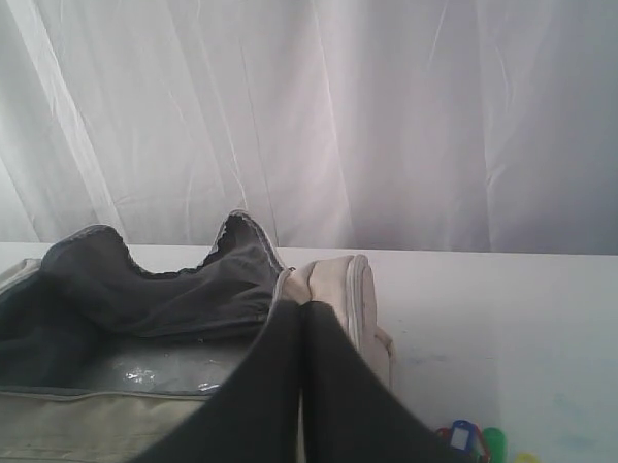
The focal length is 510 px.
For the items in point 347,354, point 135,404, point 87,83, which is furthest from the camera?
point 87,83

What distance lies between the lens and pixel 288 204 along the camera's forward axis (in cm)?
99.9

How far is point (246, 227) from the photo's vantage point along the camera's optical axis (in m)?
0.694

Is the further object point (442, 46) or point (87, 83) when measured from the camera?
point (87, 83)

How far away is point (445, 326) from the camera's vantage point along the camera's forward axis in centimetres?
69.3

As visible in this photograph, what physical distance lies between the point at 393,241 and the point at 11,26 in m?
0.855

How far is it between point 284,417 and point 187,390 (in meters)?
0.519

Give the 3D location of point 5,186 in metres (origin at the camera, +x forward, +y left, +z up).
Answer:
(1.227, 0.732, 0.110)

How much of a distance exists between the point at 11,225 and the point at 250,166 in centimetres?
72.0

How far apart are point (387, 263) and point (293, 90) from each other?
339 mm

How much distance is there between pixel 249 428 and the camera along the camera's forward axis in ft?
0.228

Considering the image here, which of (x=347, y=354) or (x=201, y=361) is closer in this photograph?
(x=347, y=354)

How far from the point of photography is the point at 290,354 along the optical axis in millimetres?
92

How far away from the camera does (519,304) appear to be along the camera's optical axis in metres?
0.709

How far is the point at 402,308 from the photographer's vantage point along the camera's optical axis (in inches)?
29.13

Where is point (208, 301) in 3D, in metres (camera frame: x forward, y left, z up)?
(0.618, 0.121, -0.084)

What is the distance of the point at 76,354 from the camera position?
0.581 metres

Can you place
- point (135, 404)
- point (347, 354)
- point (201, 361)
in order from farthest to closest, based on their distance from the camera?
point (201, 361), point (135, 404), point (347, 354)

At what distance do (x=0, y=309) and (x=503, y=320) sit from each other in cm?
59.8

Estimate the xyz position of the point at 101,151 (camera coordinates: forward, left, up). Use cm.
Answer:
(108.5, 44.5, 17.3)

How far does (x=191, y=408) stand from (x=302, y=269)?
0.592 feet

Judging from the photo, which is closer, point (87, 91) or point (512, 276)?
point (512, 276)

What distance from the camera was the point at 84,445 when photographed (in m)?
0.434
